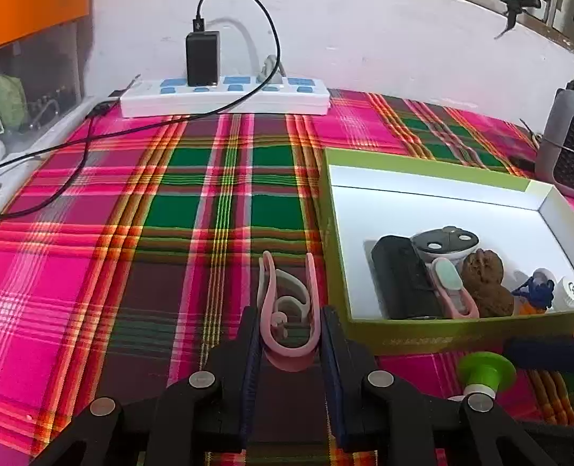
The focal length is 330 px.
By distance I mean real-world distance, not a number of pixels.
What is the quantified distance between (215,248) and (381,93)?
41.0cm

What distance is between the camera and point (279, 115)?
0.366m

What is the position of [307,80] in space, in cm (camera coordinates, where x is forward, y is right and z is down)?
(40.3, 2.7, -20.3)

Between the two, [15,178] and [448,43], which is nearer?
[15,178]

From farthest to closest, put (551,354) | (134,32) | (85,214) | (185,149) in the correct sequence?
(134,32) → (185,149) → (85,214) → (551,354)

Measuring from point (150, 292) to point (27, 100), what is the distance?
12.77 inches

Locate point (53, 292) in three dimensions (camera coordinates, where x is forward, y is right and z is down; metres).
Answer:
(0.165, -0.146, 0.037)

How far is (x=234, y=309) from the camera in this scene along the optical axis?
0.174 meters

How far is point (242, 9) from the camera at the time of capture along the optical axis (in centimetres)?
38.3

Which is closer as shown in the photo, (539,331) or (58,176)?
(539,331)

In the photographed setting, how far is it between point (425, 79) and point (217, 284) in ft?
1.554

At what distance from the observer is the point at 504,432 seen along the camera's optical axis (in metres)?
0.052

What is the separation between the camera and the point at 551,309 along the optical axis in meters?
0.182

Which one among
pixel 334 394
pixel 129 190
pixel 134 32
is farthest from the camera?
pixel 134 32

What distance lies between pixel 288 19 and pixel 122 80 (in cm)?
27.0

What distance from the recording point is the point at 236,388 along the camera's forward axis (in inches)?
3.07

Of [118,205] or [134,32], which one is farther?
[134,32]

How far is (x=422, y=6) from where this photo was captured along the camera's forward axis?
378 mm

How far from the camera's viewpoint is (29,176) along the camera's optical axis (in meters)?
0.251

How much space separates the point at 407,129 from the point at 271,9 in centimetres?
25.4

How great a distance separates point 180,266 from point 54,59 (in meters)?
0.368

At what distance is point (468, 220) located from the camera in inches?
9.61

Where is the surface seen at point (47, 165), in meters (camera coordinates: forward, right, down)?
(0.266, -0.245, -0.069)
